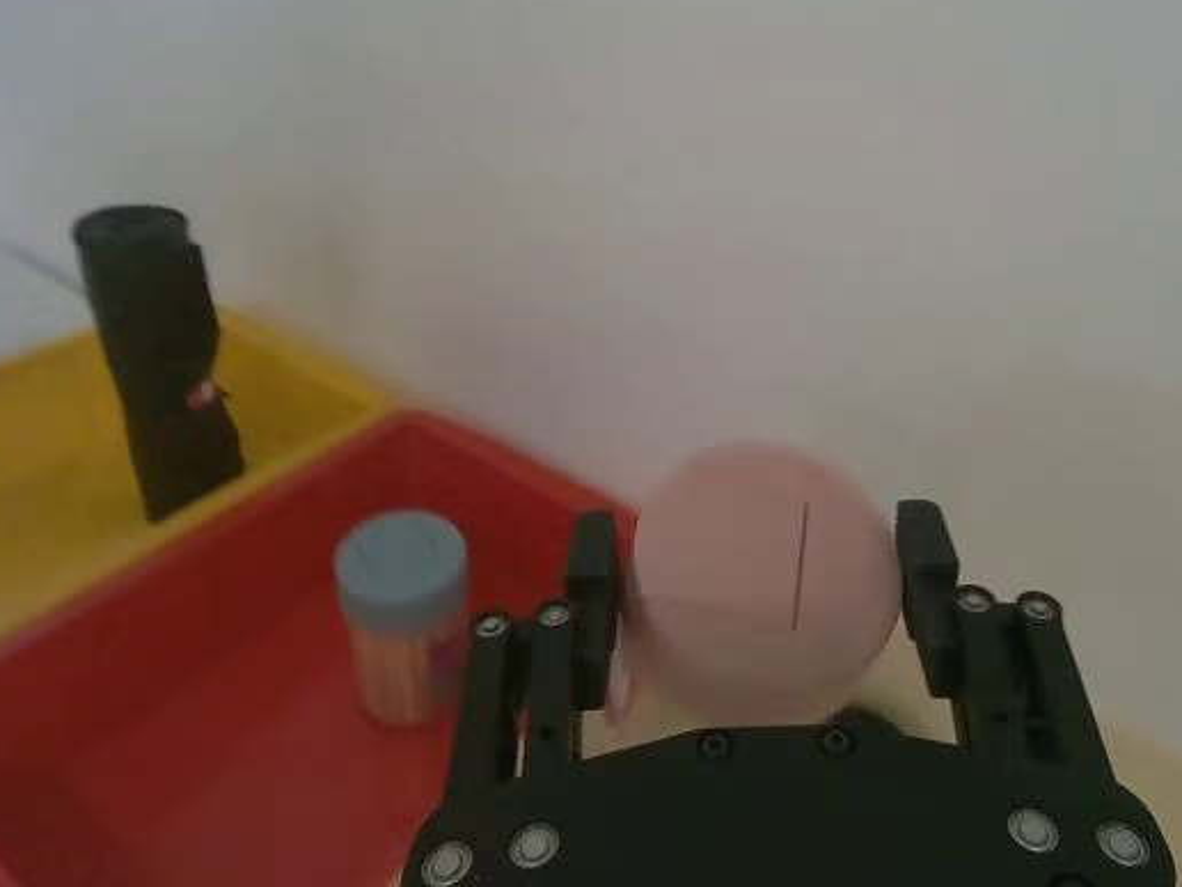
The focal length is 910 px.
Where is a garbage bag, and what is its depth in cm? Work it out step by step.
Pixel: (156, 349)
Edge pixels: (107, 370), (218, 342)
Apparent size = √((218 − 107)² + (370 − 342)²) = 114 px
Actual size ≈ 5.1 cm
Distance = focal length × actual size / apparent size = 910 × 5.1 / 114 = 40.7 cm
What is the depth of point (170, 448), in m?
0.438
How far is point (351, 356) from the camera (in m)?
0.513
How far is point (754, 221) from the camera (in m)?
0.348
